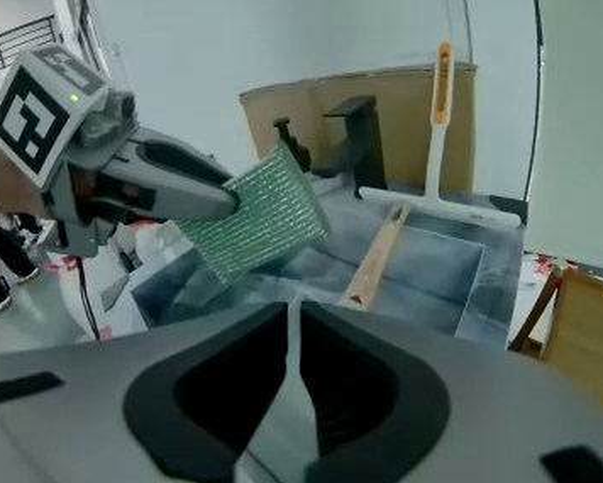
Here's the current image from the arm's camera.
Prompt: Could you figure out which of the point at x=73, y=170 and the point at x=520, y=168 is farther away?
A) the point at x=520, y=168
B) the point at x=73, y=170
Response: A

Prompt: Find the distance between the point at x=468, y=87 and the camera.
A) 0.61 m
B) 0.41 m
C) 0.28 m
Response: C

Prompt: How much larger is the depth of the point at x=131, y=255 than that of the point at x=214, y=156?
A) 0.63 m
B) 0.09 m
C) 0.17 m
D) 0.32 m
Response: C

